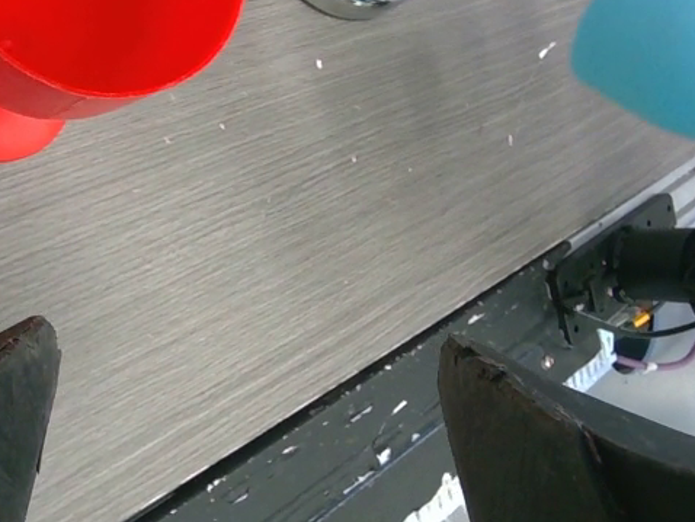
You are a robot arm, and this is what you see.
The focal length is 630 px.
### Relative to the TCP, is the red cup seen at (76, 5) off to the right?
no

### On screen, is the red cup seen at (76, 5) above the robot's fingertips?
yes

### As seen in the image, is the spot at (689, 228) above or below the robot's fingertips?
above

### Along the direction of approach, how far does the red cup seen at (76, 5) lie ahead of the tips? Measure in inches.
about 5.0 in

